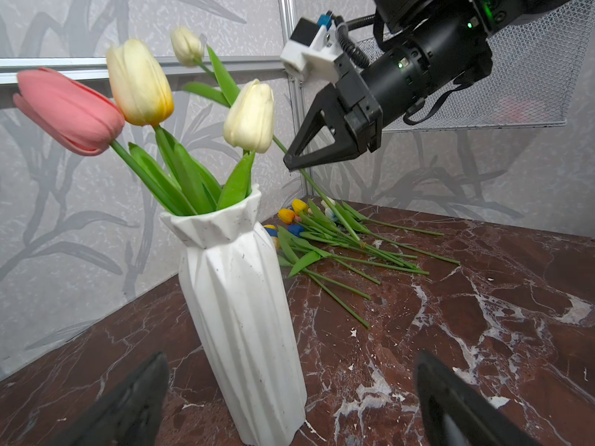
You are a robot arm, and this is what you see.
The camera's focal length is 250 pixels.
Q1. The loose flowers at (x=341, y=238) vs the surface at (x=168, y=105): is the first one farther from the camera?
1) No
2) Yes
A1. 2)

